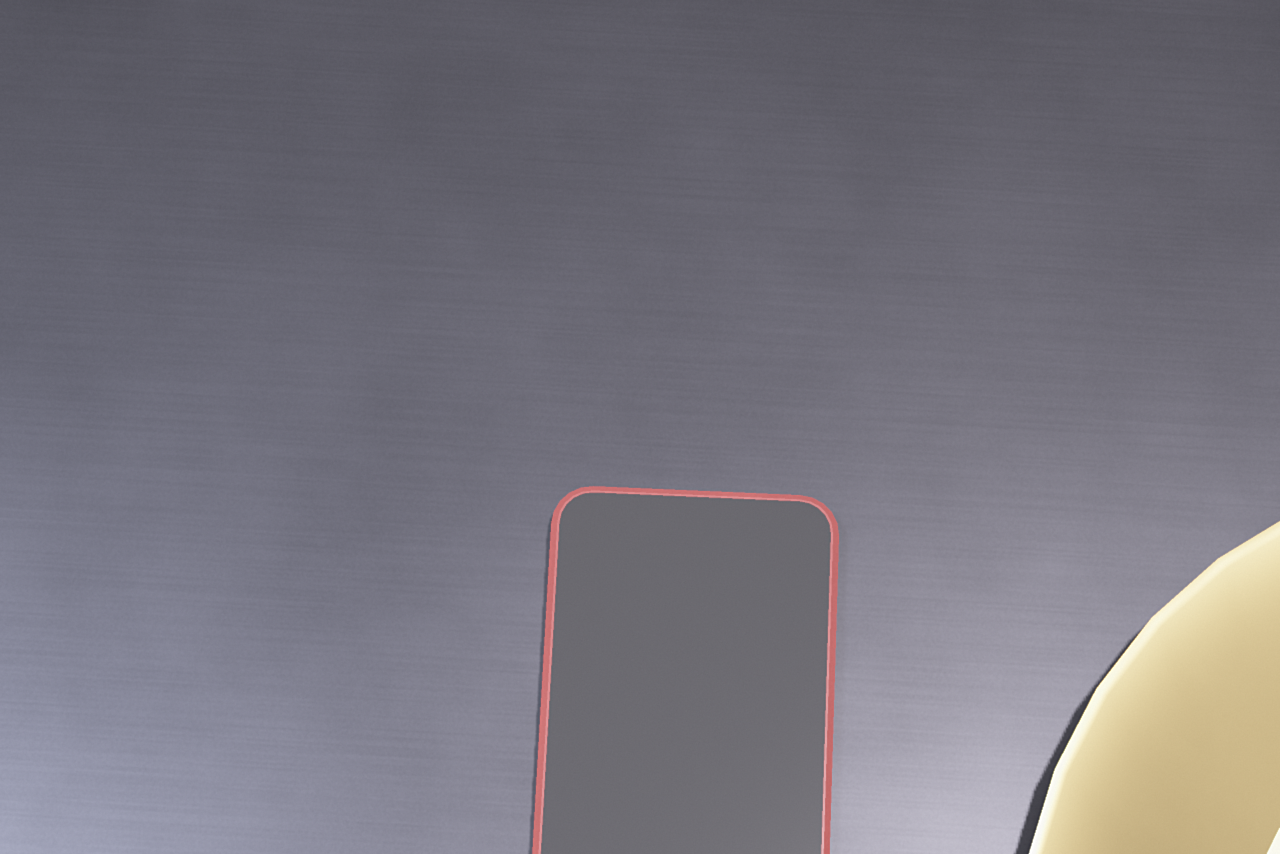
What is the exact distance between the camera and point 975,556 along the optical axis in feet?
2.512

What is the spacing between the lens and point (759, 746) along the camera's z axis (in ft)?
2.440

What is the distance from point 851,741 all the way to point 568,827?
0.232ft

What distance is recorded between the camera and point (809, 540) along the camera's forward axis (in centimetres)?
75.9

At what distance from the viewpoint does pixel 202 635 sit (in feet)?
2.496

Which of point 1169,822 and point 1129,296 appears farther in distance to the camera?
point 1129,296

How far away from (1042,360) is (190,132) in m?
0.221

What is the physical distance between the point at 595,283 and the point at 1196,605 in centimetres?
16.7

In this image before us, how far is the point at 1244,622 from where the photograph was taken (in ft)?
2.441

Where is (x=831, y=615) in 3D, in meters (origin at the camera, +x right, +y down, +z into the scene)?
(0.045, 0.045, 0.753)

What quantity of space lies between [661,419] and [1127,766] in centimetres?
14.1

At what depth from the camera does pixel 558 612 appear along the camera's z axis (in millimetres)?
754

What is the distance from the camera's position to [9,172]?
797 mm

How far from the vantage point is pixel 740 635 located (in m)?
0.752

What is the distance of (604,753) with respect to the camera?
0.743 m

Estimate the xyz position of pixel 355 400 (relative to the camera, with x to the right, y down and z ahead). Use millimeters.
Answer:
(-70, -6, 778)

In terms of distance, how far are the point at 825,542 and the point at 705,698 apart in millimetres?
48

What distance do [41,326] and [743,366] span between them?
0.173m

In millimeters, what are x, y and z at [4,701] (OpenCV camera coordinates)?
(-151, 65, 756)
